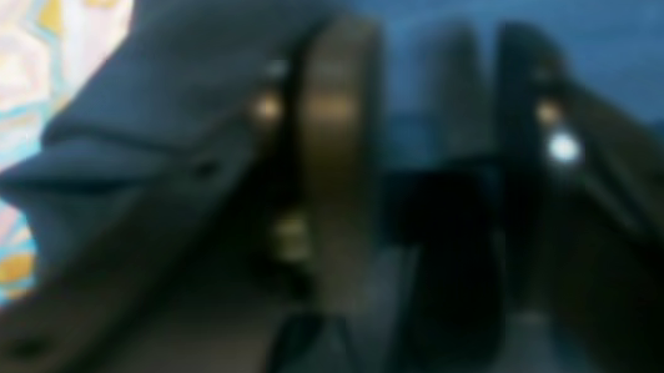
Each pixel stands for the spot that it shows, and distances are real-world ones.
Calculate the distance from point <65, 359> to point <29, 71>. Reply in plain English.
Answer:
About 0.214 meters apart.
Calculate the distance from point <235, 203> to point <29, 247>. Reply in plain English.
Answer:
About 0.172 meters apart.
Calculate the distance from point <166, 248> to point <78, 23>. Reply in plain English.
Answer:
About 0.200 meters apart.
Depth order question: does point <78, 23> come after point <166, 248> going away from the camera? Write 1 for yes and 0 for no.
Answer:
1
